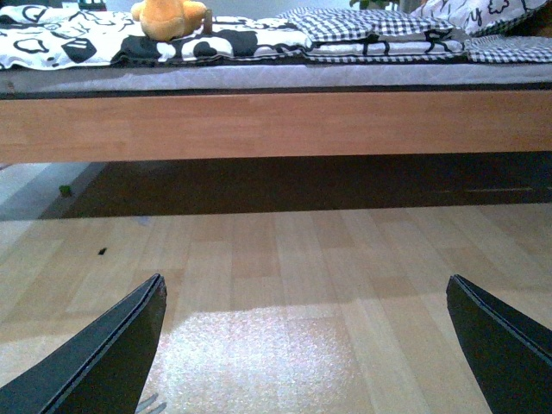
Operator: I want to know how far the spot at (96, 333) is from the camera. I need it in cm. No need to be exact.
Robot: The spot at (96, 333) sits about 8 cm away.
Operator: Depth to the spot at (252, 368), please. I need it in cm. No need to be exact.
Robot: About 67 cm from the camera.
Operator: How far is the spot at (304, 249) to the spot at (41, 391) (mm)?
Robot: approx 950 mm
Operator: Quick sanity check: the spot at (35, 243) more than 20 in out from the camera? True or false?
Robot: true
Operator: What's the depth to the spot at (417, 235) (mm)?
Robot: Depth: 1045 mm.
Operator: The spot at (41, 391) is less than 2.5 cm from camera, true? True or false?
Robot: false
